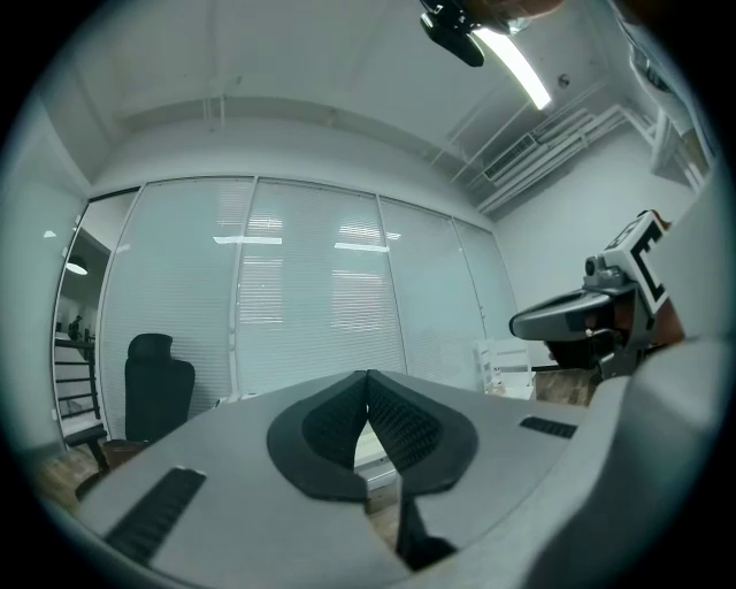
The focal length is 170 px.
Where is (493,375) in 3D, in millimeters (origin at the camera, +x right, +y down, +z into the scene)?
(1205, 805, 1348)

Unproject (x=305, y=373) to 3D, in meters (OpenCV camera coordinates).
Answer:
(-0.368, 0.480, 0.929)

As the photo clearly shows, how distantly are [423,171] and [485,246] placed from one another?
151.3cm

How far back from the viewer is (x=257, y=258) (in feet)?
3.308

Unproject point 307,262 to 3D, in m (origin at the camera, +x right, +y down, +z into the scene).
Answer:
(-0.414, -0.199, 1.142)

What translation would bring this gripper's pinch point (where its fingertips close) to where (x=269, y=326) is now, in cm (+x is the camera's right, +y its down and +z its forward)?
(-58.6, 14.9, 82.0)

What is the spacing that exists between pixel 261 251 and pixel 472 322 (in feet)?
6.594

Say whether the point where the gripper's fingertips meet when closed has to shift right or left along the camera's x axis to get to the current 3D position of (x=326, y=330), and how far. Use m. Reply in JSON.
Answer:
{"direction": "left", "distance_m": 0.272}

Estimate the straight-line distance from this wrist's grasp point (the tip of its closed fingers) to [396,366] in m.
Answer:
1.181

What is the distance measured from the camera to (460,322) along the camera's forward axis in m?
1.584

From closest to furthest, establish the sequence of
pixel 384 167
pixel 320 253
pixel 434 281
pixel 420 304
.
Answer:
pixel 320 253, pixel 420 304, pixel 434 281, pixel 384 167

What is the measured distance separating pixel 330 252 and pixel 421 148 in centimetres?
255.9

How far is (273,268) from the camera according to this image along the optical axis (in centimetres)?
103.5

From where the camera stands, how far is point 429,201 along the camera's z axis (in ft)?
6.665

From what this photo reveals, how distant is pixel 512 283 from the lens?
7.962 feet

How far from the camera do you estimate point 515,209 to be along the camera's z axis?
245.2cm

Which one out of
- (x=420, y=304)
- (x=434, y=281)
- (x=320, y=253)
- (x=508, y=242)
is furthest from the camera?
(x=508, y=242)

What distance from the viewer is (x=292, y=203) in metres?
1.233

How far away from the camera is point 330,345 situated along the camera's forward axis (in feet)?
3.413

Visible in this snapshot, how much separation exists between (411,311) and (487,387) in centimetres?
114.4

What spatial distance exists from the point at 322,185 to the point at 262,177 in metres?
0.528

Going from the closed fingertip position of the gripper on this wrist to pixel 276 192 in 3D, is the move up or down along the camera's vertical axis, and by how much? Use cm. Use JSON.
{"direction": "up", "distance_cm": 85.9}

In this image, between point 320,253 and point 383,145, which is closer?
point 320,253

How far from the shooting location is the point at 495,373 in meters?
1.343

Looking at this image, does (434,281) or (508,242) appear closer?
(434,281)

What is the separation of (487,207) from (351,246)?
113.68 inches
